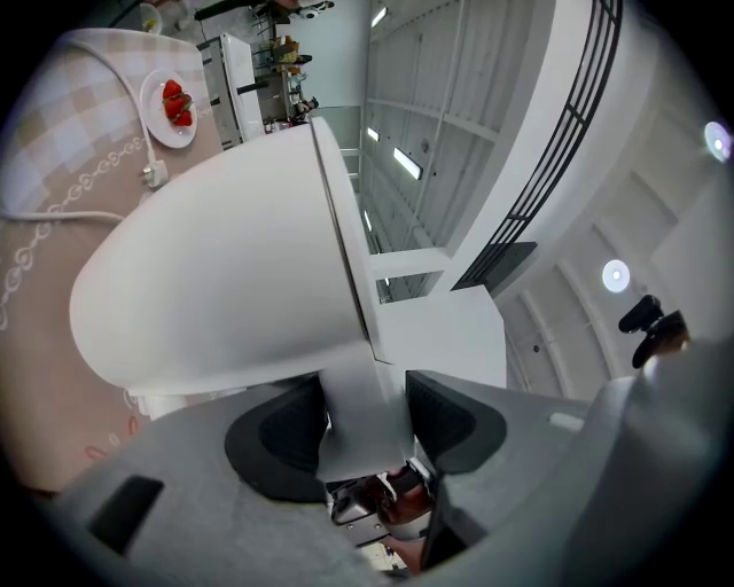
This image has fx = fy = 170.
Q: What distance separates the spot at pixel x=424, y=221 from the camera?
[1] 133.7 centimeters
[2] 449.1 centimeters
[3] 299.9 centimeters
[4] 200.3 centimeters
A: 3
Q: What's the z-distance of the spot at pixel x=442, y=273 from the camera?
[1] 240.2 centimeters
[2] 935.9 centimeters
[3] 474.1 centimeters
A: 1
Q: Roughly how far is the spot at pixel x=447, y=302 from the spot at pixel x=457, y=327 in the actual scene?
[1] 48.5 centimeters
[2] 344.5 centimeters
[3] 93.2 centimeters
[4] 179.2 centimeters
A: 1
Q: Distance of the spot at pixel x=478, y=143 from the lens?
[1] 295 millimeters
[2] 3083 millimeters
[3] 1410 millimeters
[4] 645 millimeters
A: 3
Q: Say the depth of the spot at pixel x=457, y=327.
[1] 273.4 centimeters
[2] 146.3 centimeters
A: 1
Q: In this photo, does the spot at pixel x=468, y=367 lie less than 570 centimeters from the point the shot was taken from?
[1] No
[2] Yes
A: 2
